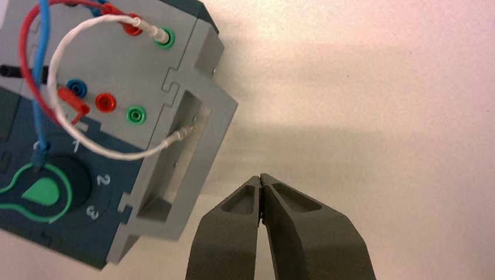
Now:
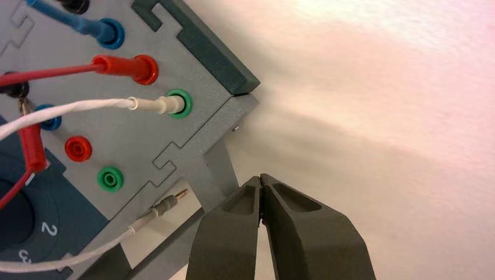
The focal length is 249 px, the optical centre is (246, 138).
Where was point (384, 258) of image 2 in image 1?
[239, 146]
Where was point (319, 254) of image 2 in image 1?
on the gripper
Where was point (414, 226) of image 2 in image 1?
[248, 111]
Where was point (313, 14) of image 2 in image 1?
out of view
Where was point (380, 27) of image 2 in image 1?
out of view
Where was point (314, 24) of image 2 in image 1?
out of view
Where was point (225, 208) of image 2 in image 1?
on the gripper
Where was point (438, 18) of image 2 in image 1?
out of view
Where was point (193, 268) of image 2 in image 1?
on the gripper
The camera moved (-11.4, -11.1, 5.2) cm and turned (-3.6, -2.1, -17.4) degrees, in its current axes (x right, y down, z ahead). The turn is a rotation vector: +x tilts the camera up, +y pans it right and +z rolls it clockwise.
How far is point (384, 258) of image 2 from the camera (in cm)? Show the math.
Same point in image 1: (239, 146)
Lens distortion: small
Without the rotation = (239, 146) rotated by (3.6, 2.1, 17.4) degrees = (248, 130)
Parallax in x = 248 − 384 = -136 px
Pixels from centre = 248 − 246 = 2 px
Depth = (focal length × move right − pixels from centre × move ahead) / parallax = (249 × (-11.4) − 2 × 5.2) / (-136) = (-2838.6 − 10.4) / (-136) = -2849 / (-136) = 20.9 cm
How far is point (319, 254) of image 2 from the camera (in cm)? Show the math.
Same point in image 1: it moves with the camera, so can't triangulate
Depth by eye ≈ 7.0 cm
